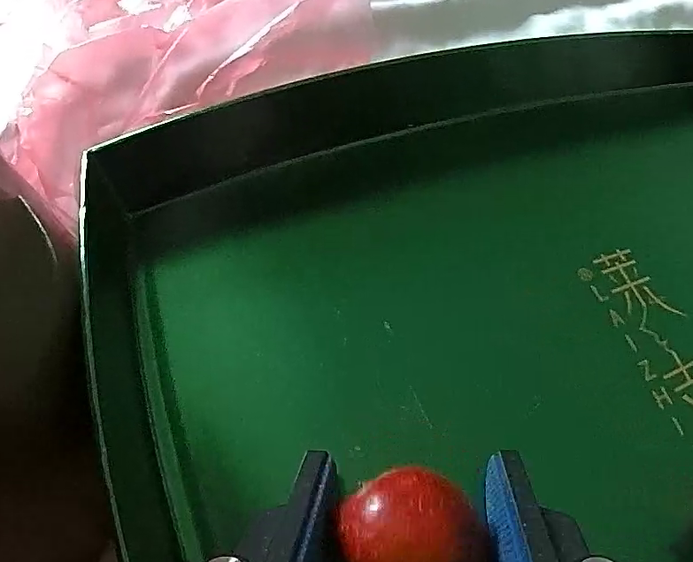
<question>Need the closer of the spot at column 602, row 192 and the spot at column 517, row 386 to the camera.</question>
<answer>spot at column 517, row 386</answer>
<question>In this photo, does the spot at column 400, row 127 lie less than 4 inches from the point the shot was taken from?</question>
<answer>no</answer>
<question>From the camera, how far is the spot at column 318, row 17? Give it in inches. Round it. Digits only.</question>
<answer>7</answer>
